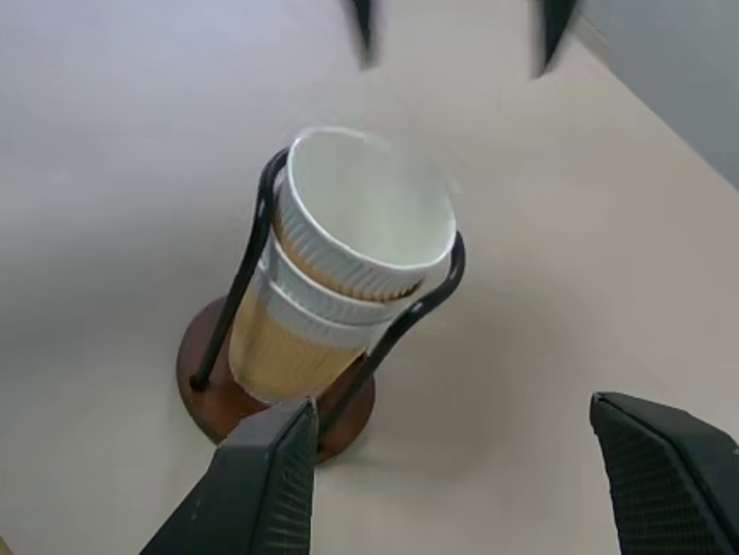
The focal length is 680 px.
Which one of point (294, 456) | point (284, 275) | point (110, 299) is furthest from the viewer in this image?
point (110, 299)

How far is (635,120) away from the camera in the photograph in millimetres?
768

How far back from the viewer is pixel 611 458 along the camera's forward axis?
96 millimetres

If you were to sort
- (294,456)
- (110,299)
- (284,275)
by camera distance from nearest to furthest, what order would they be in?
(294,456)
(284,275)
(110,299)

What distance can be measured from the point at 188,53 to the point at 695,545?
0.484 meters

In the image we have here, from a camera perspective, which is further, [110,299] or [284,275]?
[110,299]

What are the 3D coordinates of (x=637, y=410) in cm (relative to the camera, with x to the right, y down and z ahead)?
(3.7, 1.8, 9.0)

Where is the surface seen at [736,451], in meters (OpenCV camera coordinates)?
(0.042, 0.020, 0.075)

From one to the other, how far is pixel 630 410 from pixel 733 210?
0.766 metres

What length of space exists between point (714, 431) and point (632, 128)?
2.423 feet

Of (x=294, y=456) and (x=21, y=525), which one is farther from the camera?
(x=21, y=525)

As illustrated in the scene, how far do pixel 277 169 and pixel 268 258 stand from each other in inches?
1.33

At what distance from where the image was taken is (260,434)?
0.084 metres

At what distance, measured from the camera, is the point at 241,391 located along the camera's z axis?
0.332 m

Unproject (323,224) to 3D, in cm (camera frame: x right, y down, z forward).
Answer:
(-1.8, -2.1, 26.9)

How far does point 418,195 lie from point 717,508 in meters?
0.215

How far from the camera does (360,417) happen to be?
0.357 metres

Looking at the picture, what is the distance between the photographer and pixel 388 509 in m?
0.337

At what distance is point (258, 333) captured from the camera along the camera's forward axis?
0.290 meters

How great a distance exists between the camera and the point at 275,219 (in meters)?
0.253

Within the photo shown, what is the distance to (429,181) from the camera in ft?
0.902

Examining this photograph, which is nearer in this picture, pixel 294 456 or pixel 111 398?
pixel 294 456
